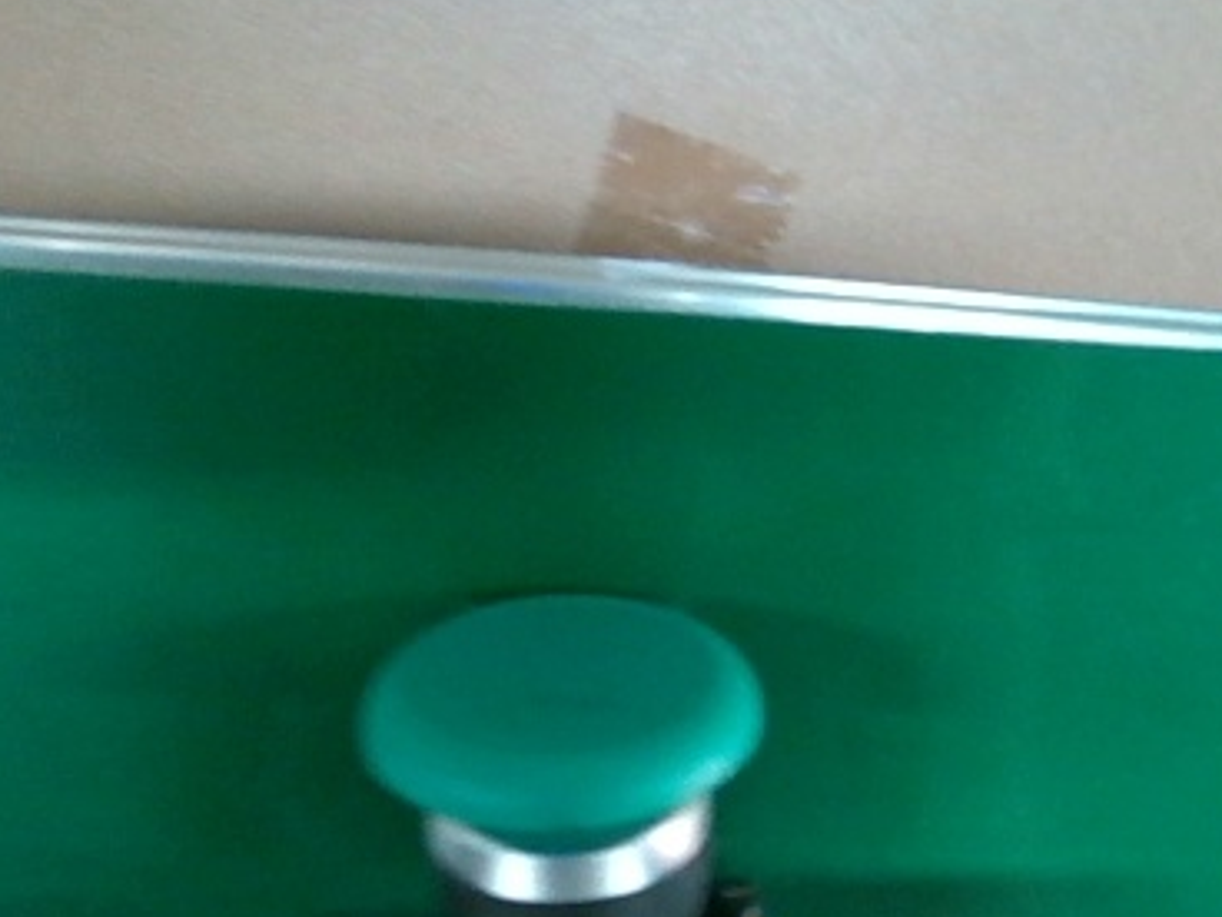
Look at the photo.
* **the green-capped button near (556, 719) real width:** 2.8 centimeters.
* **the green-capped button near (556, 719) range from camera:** 13.7 centimeters.
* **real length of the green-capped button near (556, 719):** 4.3 centimeters.
